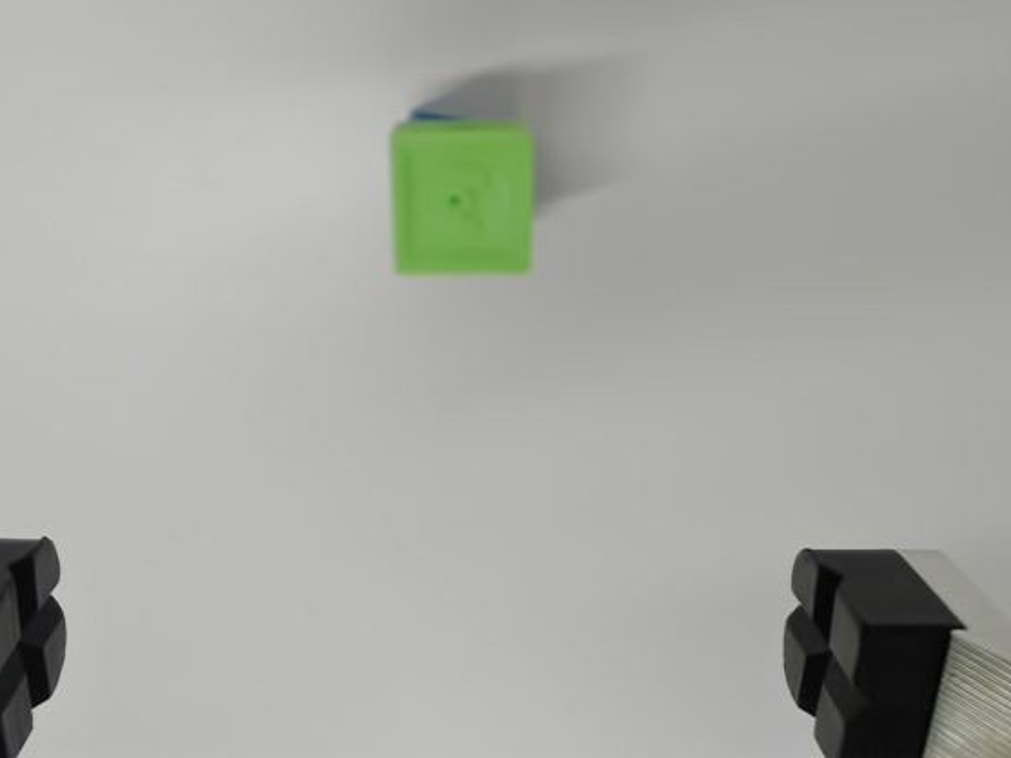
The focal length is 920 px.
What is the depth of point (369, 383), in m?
0.49
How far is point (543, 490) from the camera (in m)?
0.51
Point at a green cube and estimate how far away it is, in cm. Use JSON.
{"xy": [463, 173], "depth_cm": 35.4}
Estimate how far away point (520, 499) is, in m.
0.51
